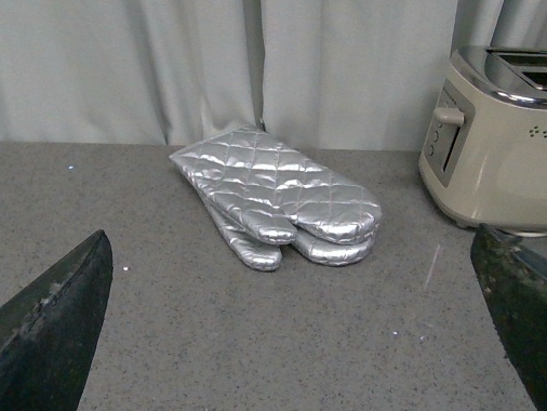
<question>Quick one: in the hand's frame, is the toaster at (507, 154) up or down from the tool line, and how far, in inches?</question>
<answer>6.2 in down.</answer>
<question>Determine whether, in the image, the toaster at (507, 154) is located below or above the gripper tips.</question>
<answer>Above.</answer>
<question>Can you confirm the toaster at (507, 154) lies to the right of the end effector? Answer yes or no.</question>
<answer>yes</answer>
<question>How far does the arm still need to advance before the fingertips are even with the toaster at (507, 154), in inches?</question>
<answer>Approximately 12.7 in.</answer>
